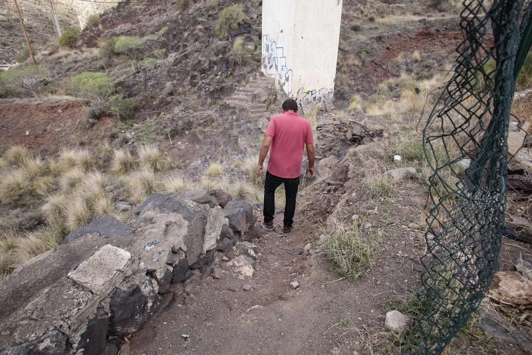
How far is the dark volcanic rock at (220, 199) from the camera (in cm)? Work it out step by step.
Endpoints: (208, 190), (224, 207)
True span ≈ 32.5 cm
Span in pixels = √((224 - 208)² + (207 - 190)²) = 23 px
Focal length ≈ 280 px
Depth = focal length · true span / span in pixels = 280 · 32.5 / 23 = 395.7 cm
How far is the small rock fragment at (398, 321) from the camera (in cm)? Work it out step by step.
Endpoints: (384, 321), (408, 321)
True span ≈ 17.2 cm
Span in pixels = 408 - 384 = 24 px
Depth = focal length · true span / span in pixels = 280 · 17.2 / 24 = 200.7 cm
